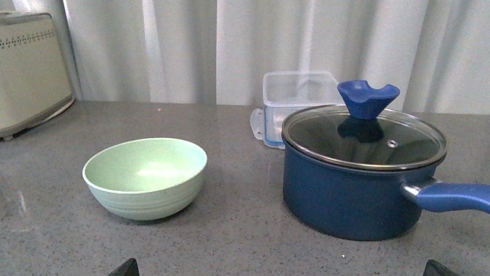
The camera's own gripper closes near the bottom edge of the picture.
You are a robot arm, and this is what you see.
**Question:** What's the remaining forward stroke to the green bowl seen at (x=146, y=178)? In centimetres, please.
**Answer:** 30.4 cm

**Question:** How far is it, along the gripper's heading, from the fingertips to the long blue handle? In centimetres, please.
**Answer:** 14.2 cm

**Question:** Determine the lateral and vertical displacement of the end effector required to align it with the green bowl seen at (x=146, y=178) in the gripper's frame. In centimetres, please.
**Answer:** left: 13.3 cm, then down: 13.2 cm

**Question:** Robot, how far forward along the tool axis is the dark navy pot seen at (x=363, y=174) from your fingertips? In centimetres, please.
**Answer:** 19.2 cm

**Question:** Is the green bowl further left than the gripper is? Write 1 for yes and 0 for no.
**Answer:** 1

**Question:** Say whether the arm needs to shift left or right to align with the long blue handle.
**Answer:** right

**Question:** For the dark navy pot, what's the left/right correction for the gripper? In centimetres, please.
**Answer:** right: 9.4 cm

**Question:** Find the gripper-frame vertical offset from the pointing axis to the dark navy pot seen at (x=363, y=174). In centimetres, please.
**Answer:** down: 6.9 cm

